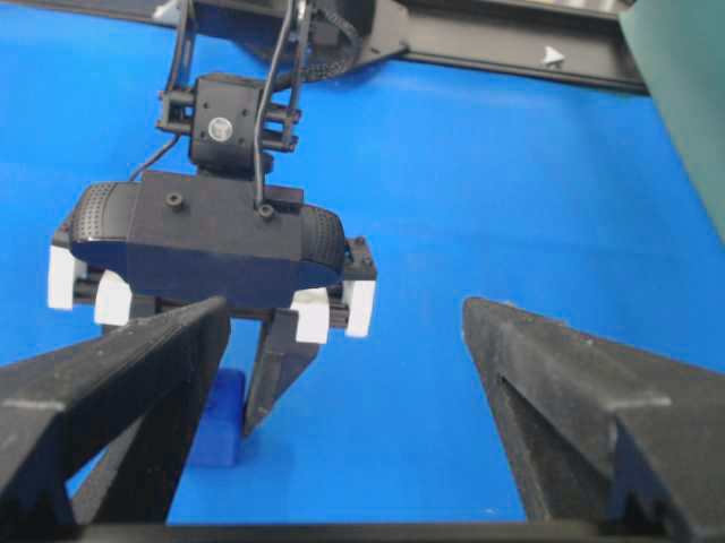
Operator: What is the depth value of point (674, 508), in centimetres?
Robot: About 7.4 centimetres
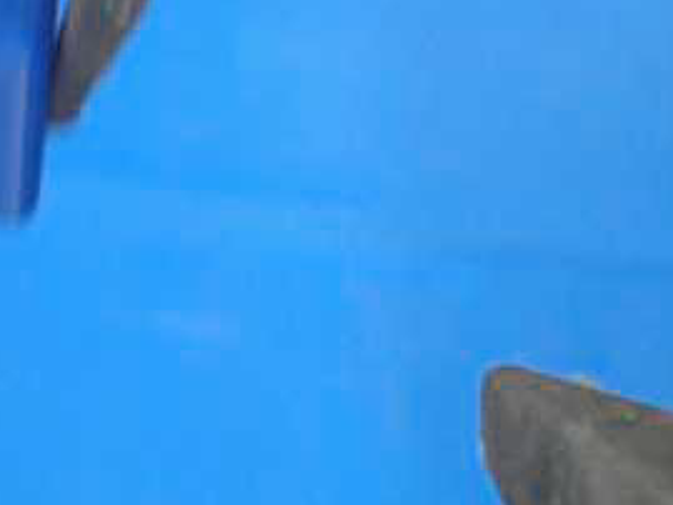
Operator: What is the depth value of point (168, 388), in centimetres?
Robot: About 49.8 centimetres
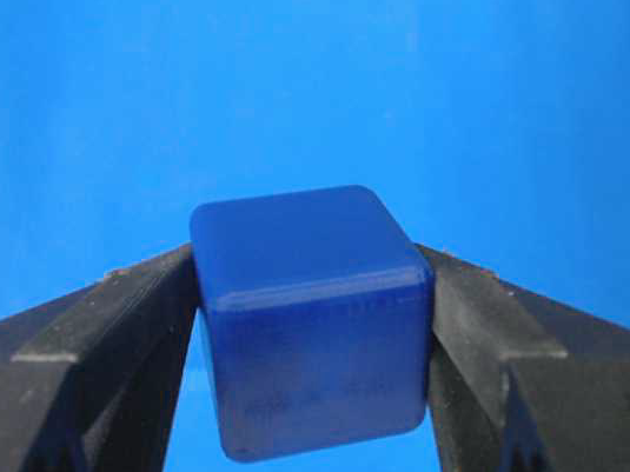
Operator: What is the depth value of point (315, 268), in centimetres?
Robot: About 13.3 centimetres
